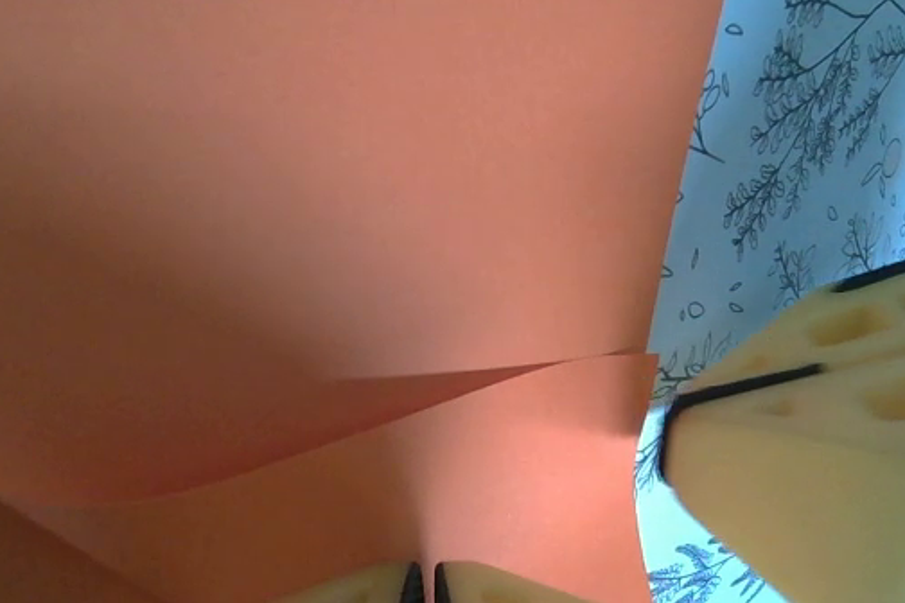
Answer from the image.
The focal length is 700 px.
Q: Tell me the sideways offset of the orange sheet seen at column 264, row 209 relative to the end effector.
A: left 1.6 cm
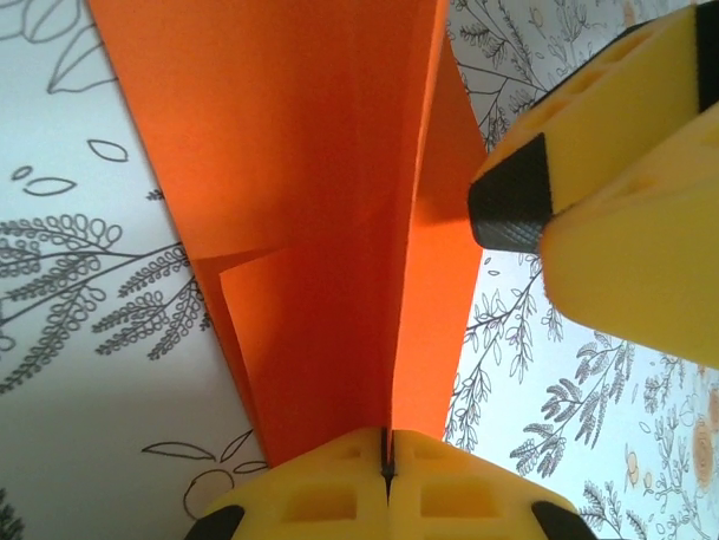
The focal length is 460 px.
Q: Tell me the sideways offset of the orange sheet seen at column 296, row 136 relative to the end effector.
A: left 1.8 cm
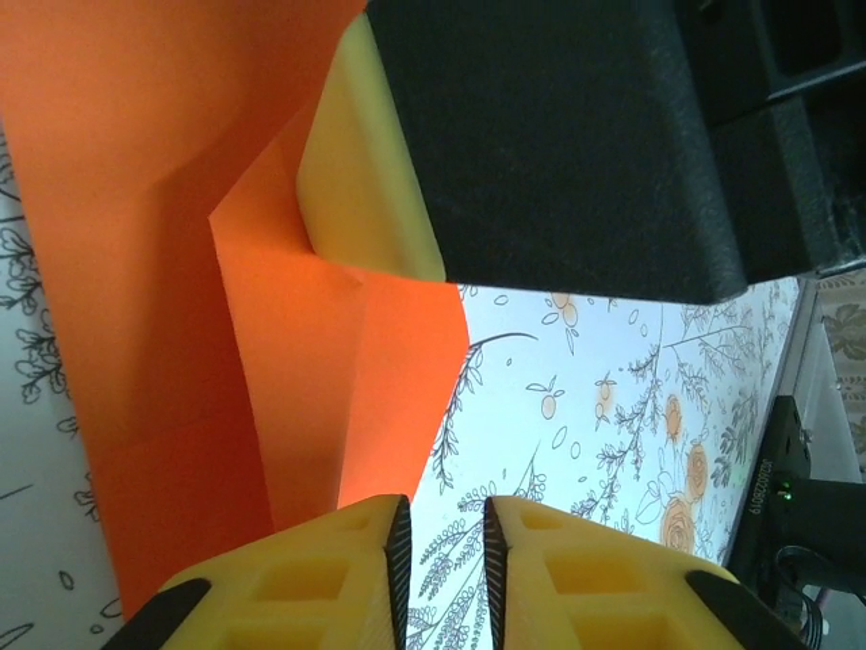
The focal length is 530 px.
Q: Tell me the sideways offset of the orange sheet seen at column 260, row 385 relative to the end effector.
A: left 3.6 cm
